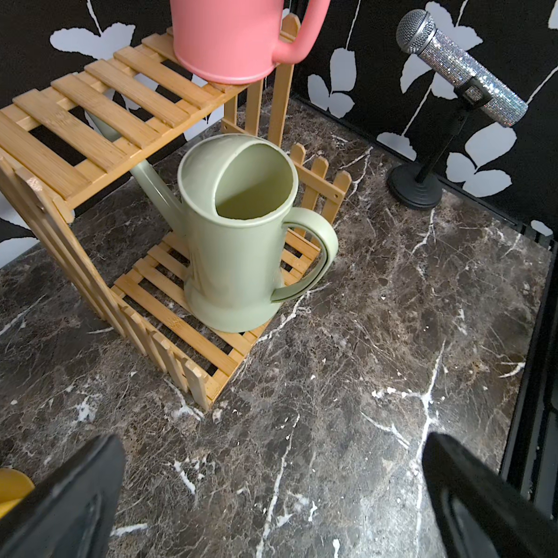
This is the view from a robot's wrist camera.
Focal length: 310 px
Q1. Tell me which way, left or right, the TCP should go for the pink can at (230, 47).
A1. Left

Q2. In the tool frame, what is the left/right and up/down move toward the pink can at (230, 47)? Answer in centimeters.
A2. Left: 3.2 centimeters; up: 12.4 centimeters

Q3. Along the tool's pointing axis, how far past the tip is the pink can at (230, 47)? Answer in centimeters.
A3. Around 23.5 centimeters

